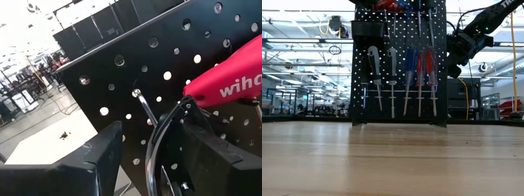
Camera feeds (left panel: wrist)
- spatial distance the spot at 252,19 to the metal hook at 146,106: 10.6 centimeters.
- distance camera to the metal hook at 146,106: 12.9 centimeters.
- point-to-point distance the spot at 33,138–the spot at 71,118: 36.3 centimeters.
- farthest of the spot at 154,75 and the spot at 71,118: The spot at 71,118.
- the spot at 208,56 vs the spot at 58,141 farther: The spot at 58,141.
